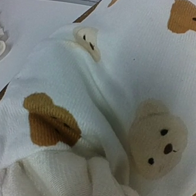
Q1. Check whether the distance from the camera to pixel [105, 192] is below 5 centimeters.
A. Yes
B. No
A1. B

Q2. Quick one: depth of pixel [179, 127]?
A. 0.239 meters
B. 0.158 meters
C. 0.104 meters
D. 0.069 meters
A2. C

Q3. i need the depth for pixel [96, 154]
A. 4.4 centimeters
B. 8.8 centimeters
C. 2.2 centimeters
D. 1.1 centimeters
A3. B

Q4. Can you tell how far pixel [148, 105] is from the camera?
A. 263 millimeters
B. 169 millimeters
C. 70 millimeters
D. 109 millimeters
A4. D

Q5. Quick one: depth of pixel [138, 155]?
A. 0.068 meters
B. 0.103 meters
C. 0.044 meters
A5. B

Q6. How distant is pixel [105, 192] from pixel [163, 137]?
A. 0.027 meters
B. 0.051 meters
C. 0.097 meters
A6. B

